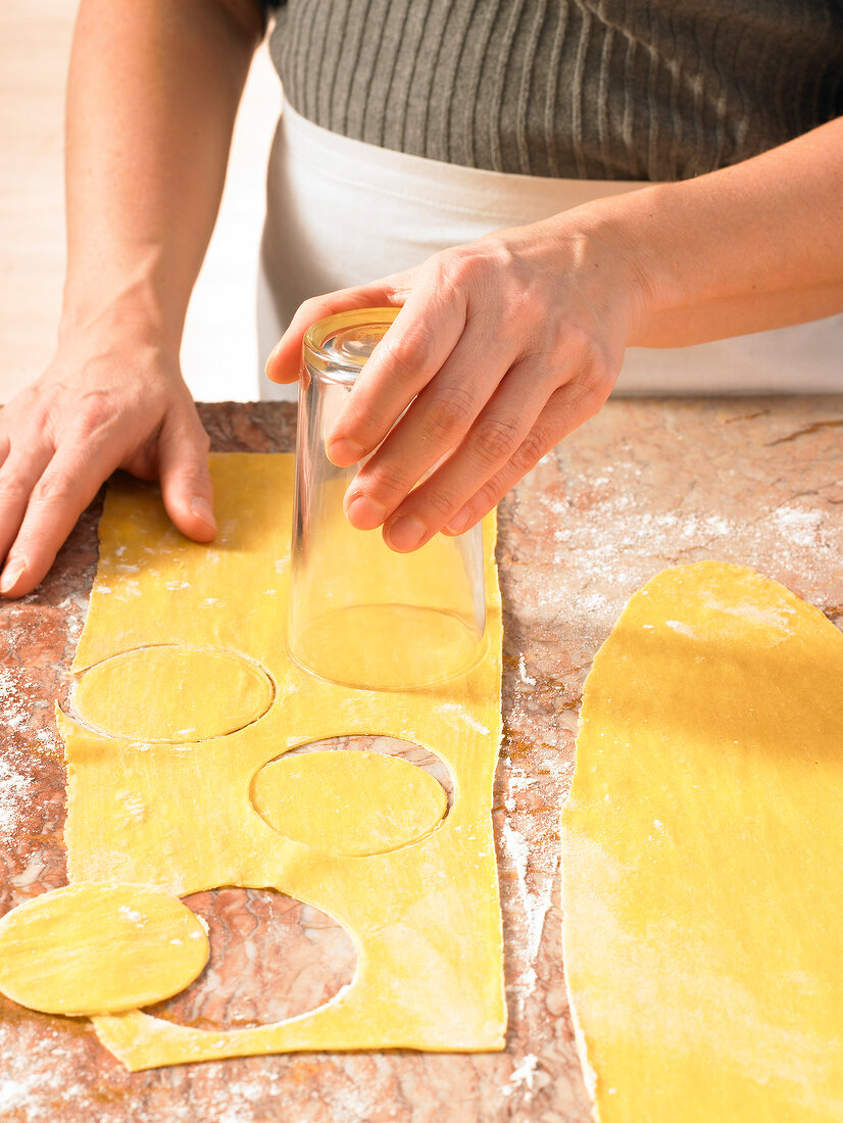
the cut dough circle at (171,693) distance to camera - 22 inches
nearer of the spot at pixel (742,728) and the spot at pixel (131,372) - the spot at pixel (742,728)
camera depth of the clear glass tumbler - 24 inches
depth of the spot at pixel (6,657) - 23 inches
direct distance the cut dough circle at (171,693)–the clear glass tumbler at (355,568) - 3 inches
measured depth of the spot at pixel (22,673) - 23 inches
